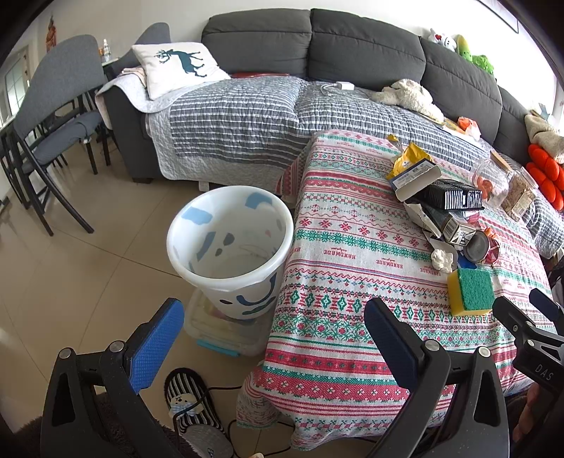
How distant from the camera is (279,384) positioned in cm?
16.7

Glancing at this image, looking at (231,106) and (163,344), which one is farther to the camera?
(231,106)

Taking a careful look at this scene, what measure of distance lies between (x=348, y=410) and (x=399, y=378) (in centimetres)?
13.4

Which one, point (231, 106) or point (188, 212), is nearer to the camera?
point (188, 212)

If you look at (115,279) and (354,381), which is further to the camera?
(115,279)

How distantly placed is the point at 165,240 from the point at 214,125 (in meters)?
0.397

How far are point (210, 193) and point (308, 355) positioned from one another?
0.278 metres

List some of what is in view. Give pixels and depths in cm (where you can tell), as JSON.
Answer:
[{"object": "deer pillow", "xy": [176, 65], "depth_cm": 54.7}, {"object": "striped quilt", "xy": [229, 116], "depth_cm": 53.3}, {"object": "grey sofa", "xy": [353, 42]}, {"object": "table", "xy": [353, 317], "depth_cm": 20.4}, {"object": "white bin", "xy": [229, 240], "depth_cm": 43.2}, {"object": "tiled floor", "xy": [71, 282]}]

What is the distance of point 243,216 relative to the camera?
388 millimetres

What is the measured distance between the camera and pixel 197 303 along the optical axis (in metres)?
0.399

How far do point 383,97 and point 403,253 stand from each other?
64.3 cm

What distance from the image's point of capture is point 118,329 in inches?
17.61

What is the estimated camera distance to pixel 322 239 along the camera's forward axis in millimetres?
271

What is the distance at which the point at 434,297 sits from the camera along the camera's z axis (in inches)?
8.51

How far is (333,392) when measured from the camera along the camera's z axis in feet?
0.511

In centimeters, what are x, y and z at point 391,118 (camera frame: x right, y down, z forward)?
(32.3, -33.2, 48.0)

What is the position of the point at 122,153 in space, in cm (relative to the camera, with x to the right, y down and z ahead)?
(-66.2, -35.8, 70.5)

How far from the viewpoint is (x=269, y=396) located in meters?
0.162
